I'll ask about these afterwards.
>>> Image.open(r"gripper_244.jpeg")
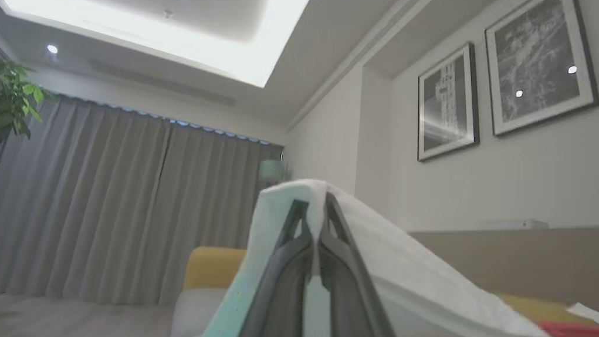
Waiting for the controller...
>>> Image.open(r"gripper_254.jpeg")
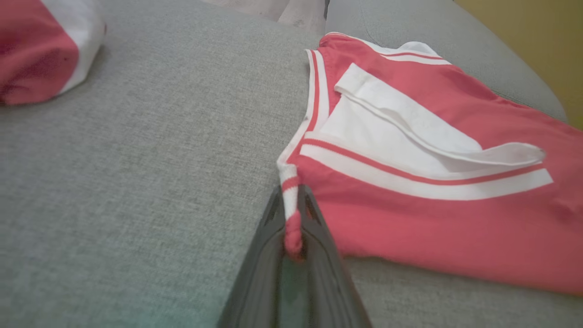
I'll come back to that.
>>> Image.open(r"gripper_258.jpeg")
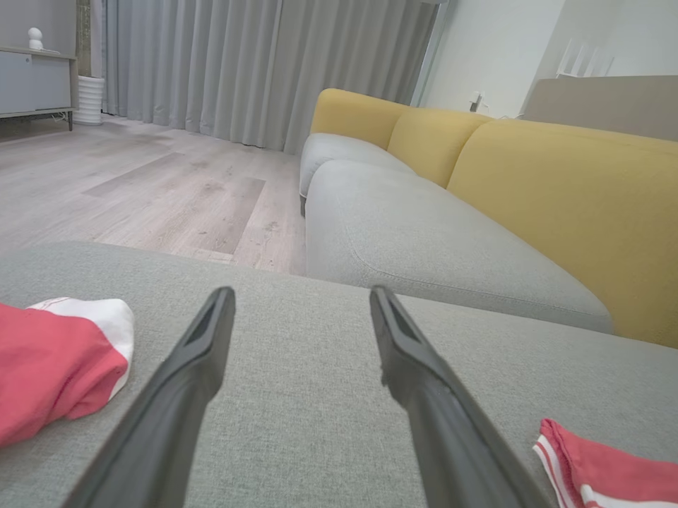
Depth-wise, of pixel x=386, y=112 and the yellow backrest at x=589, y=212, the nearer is the yellow backrest at x=589, y=212.
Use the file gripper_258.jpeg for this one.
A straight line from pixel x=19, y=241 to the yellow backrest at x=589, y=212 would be 1.57 metres long.
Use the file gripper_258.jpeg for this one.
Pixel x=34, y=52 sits 1.79 metres from the camera.
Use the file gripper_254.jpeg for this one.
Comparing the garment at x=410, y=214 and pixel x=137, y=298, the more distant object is the garment at x=410, y=214.
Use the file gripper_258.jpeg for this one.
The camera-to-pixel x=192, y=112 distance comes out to 3.34 metres.
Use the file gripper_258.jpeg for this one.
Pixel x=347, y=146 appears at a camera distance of 2.01 metres.
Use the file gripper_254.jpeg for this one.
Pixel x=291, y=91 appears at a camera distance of 0.16 metres.
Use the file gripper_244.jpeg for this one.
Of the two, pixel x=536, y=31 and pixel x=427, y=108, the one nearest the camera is pixel x=536, y=31.
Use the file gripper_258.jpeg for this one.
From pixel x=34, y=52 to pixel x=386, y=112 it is 2.29 metres.
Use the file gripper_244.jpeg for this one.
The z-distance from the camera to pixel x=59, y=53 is 2.82 metres.
